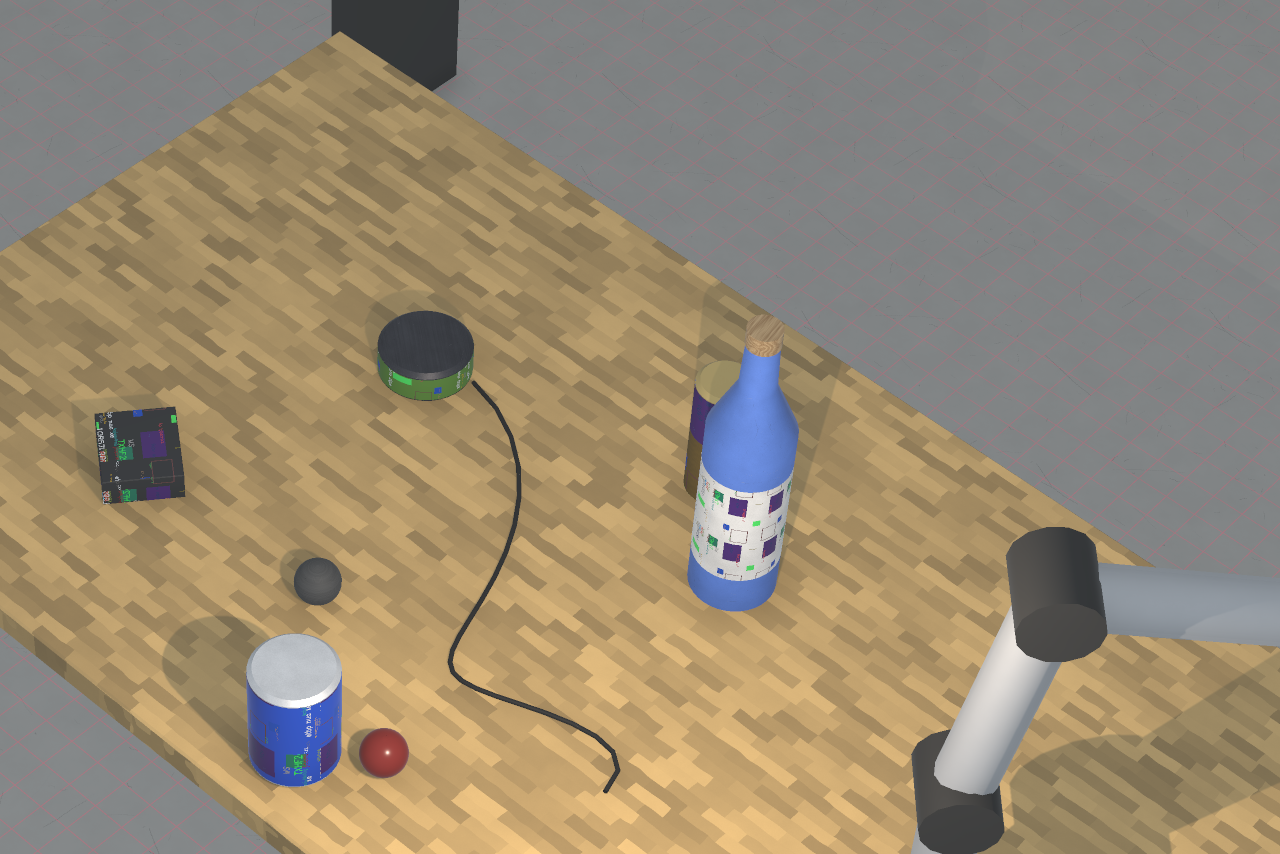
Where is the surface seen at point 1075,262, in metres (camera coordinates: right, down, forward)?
(0.549, -0.207, 4.254)

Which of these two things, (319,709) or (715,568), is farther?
(715,568)

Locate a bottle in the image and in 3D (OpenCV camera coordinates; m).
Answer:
[745, 480], at (0.085, 0.043, 2.713)

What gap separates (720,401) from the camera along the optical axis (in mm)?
2709

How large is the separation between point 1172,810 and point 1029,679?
0.420 metres

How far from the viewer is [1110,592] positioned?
2.319m

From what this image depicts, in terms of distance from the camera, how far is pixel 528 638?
279.8 cm

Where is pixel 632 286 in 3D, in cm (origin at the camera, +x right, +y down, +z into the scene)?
(-0.7, -12.9, 308.8)

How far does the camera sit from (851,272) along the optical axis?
4.214m

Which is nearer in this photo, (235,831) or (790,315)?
(235,831)

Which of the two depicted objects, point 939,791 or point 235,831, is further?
point 235,831

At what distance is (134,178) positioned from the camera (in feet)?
10.303

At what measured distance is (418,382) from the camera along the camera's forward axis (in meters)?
2.951

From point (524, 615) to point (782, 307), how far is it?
1.409 metres

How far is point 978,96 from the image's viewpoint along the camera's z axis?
14.622 feet

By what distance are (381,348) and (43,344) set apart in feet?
0.990

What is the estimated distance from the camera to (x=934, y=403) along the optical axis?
4.070 m

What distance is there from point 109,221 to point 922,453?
0.776 metres
